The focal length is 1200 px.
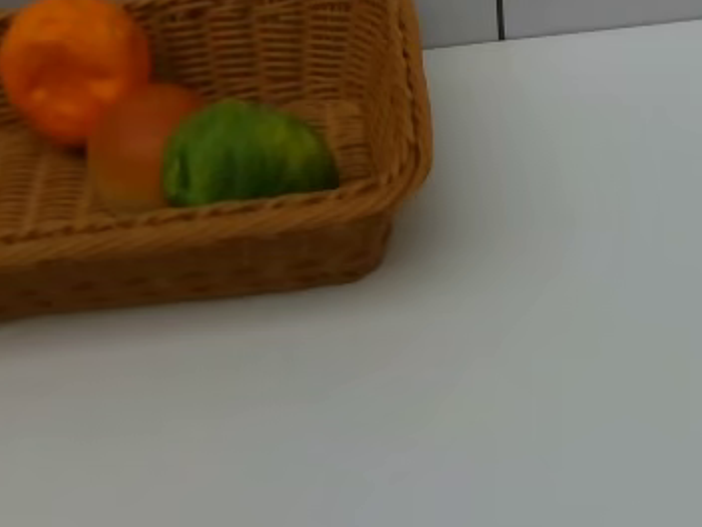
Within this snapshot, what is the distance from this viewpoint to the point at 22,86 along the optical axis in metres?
0.603

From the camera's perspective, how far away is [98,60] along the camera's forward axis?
0.594 m

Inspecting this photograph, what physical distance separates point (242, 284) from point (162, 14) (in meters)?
0.168

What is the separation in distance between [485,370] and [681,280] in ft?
0.330

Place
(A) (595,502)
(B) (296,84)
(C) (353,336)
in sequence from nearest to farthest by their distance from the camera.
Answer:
(A) (595,502) < (C) (353,336) < (B) (296,84)

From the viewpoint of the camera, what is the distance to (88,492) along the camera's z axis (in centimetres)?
49.3

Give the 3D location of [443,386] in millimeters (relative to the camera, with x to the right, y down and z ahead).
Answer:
(39, 52, 505)

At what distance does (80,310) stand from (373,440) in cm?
16.1

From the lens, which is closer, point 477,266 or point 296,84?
point 477,266

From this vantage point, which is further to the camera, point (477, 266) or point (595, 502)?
point (477, 266)

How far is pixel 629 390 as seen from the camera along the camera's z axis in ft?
1.601

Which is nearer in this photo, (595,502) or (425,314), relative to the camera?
(595,502)

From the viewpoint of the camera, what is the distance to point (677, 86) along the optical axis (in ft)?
2.093

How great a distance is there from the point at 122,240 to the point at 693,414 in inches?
9.51

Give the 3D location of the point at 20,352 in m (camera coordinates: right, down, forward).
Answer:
(-0.150, 0.041, 0.560)

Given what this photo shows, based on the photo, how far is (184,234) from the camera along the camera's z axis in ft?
1.632

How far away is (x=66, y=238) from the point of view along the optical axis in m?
0.500

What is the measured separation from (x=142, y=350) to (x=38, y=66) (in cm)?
15.1

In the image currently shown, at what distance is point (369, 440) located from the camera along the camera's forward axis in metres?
0.490

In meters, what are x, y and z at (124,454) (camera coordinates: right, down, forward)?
(-0.094, 0.079, 0.504)

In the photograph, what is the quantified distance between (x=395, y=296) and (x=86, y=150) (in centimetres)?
18.2

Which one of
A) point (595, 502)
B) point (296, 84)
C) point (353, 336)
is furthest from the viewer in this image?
point (296, 84)

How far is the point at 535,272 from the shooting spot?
1.799 feet
